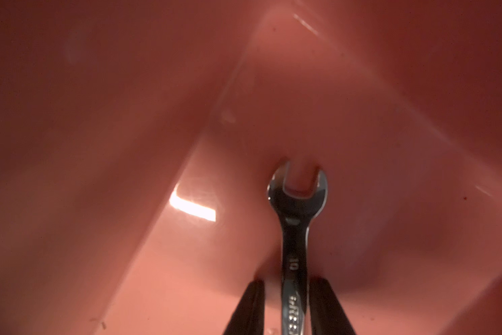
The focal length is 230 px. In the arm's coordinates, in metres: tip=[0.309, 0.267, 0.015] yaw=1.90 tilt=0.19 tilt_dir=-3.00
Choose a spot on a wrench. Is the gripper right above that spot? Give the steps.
Wrench: at (296, 210)
Going straight down, the gripper lands at: (290, 305)
Gap right in the image ~ 0.001 m
Gap up in the image ~ 0.040 m
Image right, in the arm's axes = (cos(yaw), sin(yaw)) = (cos(1.90), sin(1.90)) = (-0.323, 0.946)
Image up, in the arm's axes = (-sin(yaw), cos(yaw)) = (-0.946, -0.323)
Move = gap right * image right + gap up * image up = 0.001 * (-0.323, 0.946) + 0.040 * (-0.946, -0.323) = (-0.038, -0.012) m
New position = tip + move = (0.309, 0.267) + (-0.038, -0.012) = (0.271, 0.255) m
Length of the move = sqrt((-0.038)**2 + (-0.012)**2) = 0.040 m
Lined up (within 0.02 m)? 0.040 >= 0.02, so no
